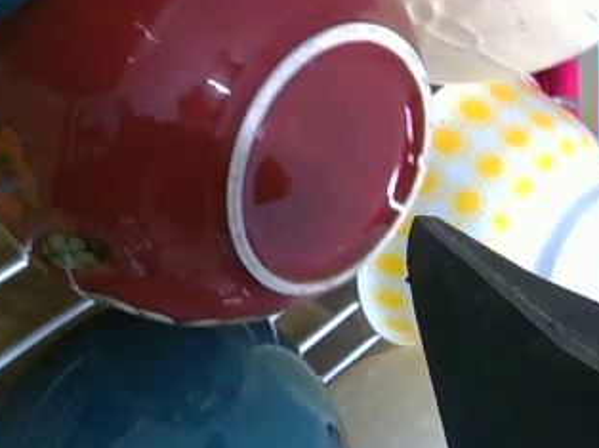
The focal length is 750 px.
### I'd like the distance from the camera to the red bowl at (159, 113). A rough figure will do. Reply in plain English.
Depth: 13 cm.

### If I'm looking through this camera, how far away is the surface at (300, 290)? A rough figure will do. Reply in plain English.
That's 16 cm.

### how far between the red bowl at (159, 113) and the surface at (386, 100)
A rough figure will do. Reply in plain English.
5 cm

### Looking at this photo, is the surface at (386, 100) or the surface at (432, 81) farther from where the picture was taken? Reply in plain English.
Farther: the surface at (432, 81)

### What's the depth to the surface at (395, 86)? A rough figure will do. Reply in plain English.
I'd estimate 16 cm.

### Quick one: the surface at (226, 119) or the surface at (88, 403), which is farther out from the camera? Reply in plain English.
The surface at (88, 403) is further away.

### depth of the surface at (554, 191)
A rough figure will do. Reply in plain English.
Roughly 26 cm from the viewpoint.

